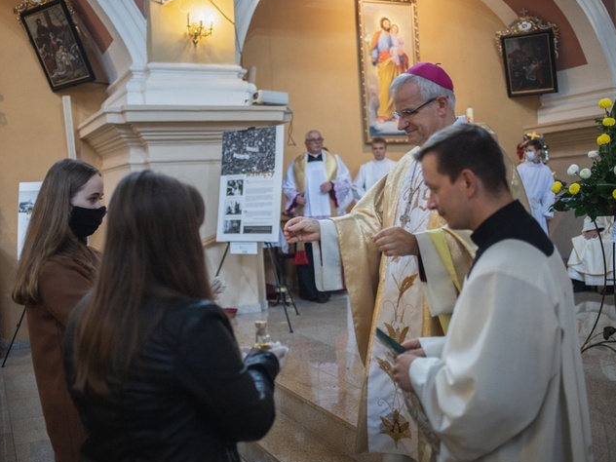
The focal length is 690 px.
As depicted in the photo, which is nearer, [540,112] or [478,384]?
[478,384]

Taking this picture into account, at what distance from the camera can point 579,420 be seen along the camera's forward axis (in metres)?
1.60

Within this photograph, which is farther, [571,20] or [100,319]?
[571,20]

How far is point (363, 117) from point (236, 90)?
2.74 metres

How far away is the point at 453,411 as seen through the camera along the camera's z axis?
146 centimetres

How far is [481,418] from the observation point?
145 centimetres

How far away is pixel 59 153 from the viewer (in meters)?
6.79

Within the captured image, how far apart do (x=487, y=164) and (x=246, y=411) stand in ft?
2.51

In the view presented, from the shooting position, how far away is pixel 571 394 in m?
1.58

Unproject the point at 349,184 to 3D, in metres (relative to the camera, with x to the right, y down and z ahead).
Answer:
(0.47, -0.52, 7.86)

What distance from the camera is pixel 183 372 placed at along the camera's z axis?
1.31m

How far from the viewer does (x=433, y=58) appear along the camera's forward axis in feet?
30.7

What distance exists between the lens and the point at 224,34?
252 inches

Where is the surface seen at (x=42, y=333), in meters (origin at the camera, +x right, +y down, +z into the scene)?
(-0.83, 0.32, 2.16)

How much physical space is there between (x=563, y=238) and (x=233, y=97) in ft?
17.0

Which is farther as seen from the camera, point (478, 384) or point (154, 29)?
point (154, 29)

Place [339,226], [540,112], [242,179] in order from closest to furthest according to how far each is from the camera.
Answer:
[339,226] → [242,179] → [540,112]

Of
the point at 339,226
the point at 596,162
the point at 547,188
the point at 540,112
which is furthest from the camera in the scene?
the point at 540,112

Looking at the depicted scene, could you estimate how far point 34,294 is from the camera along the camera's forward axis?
2091 mm

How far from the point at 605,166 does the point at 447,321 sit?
8.52 ft

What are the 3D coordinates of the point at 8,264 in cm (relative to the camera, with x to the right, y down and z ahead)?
(-281, 32, 651)

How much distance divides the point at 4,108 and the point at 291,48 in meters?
3.44

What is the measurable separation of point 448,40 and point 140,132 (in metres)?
5.09
